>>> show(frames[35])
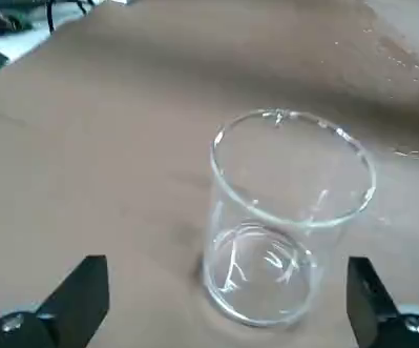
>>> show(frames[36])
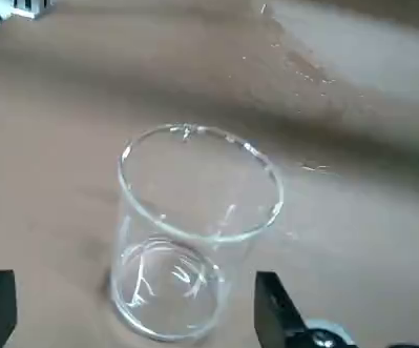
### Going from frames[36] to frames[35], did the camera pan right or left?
Left

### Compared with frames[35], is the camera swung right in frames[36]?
Yes

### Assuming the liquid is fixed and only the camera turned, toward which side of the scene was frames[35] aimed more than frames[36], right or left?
Left

